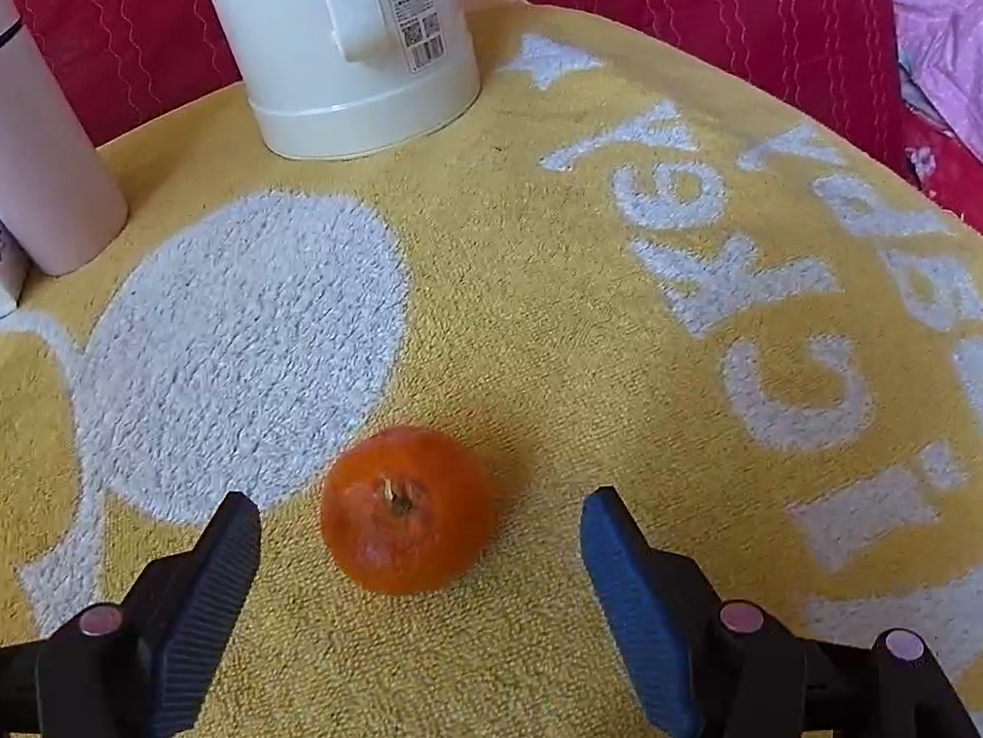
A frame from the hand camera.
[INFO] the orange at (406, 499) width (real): 39 millimeters
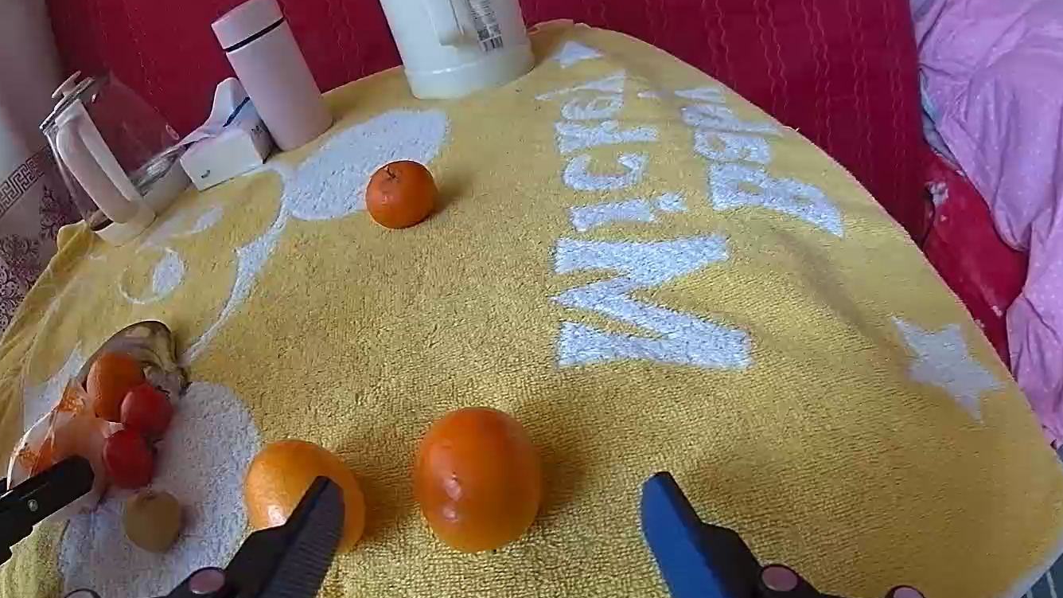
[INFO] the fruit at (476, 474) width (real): 35 millimeters
